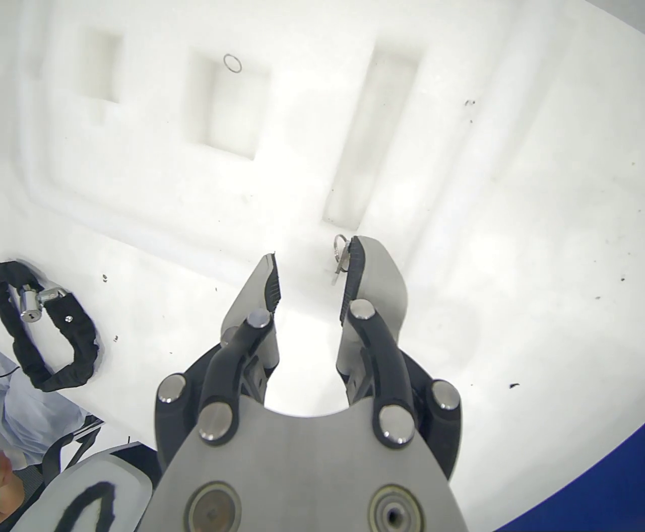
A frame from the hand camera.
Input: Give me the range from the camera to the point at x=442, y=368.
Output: 19.6 centimetres
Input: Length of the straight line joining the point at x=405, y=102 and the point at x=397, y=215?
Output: 6.2 centimetres
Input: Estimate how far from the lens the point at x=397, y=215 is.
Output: 15.0 centimetres
